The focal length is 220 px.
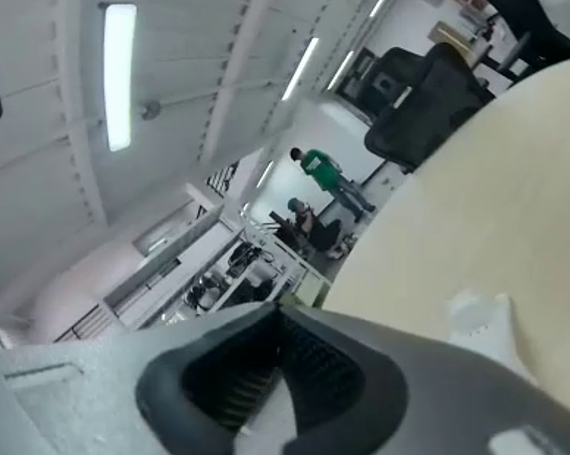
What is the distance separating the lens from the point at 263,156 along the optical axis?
4334 millimetres

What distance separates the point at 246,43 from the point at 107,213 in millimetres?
2603

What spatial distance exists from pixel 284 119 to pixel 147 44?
345.5 cm

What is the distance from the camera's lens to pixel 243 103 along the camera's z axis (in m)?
3.060

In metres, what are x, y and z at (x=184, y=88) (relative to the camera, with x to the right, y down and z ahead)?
(-1.078, -1.454, 1.954)

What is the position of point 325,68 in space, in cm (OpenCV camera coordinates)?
(94.0, -354.7, 419.5)

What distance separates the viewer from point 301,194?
4.728 metres

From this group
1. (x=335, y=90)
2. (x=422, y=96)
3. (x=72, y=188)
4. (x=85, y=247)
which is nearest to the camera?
(x=422, y=96)

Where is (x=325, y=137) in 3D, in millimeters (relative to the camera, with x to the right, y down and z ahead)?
(890, -1942, 4517)

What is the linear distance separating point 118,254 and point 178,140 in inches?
229.77

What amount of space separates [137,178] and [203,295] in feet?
5.335

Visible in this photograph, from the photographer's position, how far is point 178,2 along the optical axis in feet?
3.647

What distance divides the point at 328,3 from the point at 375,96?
11.835ft

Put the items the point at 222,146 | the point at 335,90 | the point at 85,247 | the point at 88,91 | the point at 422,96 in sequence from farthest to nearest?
the point at 335,90, the point at 222,146, the point at 85,247, the point at 88,91, the point at 422,96

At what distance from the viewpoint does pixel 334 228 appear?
3.295m

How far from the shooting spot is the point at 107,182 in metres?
2.000

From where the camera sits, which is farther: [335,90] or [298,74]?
[335,90]

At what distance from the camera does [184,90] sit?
1969mm

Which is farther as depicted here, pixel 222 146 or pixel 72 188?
pixel 222 146

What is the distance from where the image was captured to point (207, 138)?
300.1 centimetres

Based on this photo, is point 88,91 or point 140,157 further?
point 140,157

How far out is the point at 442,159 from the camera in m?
0.627

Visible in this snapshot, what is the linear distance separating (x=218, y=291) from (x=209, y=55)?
258.9cm
